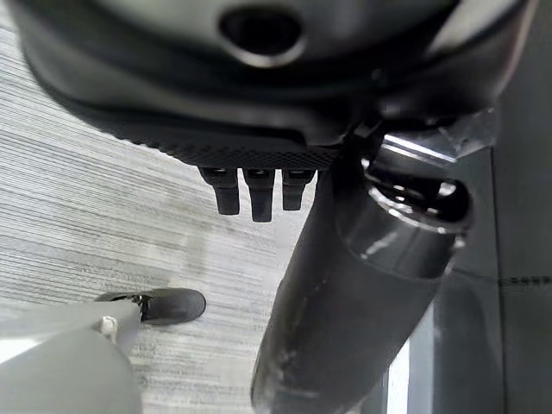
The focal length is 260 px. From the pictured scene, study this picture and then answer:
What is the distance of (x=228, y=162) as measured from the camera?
8.5 cm

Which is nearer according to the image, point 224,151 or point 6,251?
point 224,151

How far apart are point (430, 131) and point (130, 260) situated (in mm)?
626

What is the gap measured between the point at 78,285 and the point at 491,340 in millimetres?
959

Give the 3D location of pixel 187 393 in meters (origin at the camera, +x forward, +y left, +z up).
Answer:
(0.551, 0.214, -0.372)

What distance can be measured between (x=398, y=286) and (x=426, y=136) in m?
0.038

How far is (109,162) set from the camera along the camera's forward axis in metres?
0.578

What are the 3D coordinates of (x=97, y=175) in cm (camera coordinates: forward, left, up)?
(56.4, 41.4, 8.9)

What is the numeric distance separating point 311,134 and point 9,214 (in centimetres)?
69.2

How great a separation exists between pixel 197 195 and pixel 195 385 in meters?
0.417

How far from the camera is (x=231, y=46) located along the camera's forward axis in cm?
4.7

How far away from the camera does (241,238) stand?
646 millimetres

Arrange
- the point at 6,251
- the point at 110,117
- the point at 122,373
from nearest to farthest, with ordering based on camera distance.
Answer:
the point at 110,117 < the point at 122,373 < the point at 6,251

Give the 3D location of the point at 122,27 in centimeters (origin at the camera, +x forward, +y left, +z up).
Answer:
(4.1, 2.6, 3.0)

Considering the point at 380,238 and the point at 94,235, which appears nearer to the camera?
the point at 380,238

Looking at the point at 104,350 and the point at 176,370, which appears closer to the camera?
the point at 104,350

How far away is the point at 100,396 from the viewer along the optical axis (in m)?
0.152

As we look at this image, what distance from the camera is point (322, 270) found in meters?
0.080

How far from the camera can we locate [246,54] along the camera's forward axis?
0.048 m

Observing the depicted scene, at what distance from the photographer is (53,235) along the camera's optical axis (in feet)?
1.693

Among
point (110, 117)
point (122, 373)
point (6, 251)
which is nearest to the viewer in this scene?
point (110, 117)

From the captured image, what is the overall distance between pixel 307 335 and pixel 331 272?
30 mm

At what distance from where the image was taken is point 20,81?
0.545 m
